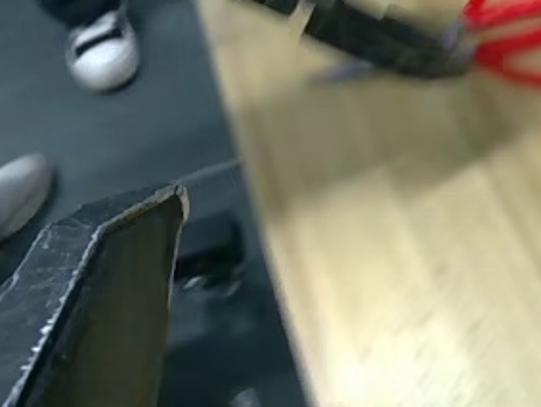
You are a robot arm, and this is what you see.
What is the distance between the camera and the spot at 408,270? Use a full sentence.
From the lens, the spot at 408,270 is about 12 inches away.

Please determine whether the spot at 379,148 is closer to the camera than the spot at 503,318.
No.

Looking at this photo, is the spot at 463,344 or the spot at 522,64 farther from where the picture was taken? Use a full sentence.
Between the spot at 522,64 and the spot at 463,344, the one that lies farther from the camera is the spot at 522,64.

